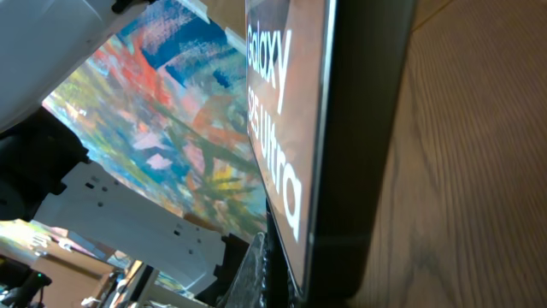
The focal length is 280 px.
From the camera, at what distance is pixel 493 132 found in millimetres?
322

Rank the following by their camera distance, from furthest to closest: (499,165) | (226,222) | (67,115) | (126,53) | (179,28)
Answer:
(226,222), (67,115), (126,53), (179,28), (499,165)

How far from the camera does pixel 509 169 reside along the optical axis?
0.285 meters

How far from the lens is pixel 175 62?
2.823 feet

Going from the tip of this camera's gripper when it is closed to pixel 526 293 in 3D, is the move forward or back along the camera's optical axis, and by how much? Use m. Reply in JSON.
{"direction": "forward", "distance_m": 0.129}

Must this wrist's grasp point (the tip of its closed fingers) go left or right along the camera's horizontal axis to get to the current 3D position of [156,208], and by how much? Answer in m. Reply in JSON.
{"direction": "left", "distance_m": 0.132}

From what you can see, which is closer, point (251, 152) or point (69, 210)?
point (69, 210)

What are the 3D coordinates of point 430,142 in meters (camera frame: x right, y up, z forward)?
(0.227, 0.014, 0.393)

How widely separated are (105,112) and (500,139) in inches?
49.52

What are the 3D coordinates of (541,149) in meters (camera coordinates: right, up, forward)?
(0.267, 0.003, 0.272)

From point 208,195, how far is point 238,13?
3.133 feet

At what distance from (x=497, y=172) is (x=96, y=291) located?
426.5cm

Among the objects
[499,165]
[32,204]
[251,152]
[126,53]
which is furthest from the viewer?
[251,152]

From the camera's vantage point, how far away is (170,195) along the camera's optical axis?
4.988 feet

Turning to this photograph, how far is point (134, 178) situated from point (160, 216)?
1.311 metres

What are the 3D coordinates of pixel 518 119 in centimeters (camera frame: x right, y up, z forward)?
(27.6, 3.7, 30.6)

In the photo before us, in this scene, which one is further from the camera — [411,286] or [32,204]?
[411,286]

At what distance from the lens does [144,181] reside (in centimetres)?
147.8

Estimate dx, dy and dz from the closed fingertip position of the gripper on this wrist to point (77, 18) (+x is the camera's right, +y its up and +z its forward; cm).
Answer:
(-13.2, 12.6, 9.2)

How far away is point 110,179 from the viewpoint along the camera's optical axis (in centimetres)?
30.3

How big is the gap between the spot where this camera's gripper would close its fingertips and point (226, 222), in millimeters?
1559

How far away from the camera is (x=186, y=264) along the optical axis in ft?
1.048

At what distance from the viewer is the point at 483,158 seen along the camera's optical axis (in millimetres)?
314

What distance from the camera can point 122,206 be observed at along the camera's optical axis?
29.9 cm

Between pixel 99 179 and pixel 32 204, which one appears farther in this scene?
pixel 99 179

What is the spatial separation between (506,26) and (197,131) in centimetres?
92.7

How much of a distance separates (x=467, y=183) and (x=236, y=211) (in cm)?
125.1
